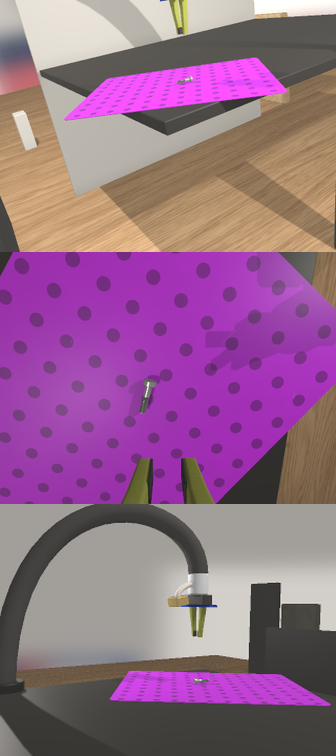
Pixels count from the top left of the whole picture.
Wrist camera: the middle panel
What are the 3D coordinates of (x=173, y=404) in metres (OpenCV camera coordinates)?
(0.007, 0.032, 0.212)

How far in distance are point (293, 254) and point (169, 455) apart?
0.27 m

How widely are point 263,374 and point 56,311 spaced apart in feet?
0.82

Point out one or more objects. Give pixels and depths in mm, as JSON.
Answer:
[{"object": "bolt", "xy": [149, 385], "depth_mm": 191}]

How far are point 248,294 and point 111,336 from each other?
159 millimetres

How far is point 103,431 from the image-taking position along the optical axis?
218 millimetres

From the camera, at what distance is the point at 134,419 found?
0.708 feet

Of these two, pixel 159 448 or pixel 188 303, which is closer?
pixel 188 303

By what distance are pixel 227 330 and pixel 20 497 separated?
35.3 cm

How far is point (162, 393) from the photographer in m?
0.21

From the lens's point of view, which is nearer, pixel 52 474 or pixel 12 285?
pixel 12 285

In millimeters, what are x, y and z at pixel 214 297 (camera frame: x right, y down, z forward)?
(51, -89, 187)

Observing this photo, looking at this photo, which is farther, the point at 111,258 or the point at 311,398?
the point at 311,398

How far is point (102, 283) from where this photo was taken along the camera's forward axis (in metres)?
0.18

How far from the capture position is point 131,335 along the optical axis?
194 millimetres

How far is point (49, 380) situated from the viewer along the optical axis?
0.20 metres

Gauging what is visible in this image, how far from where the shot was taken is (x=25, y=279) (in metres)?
0.18

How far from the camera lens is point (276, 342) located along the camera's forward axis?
0.652 feet
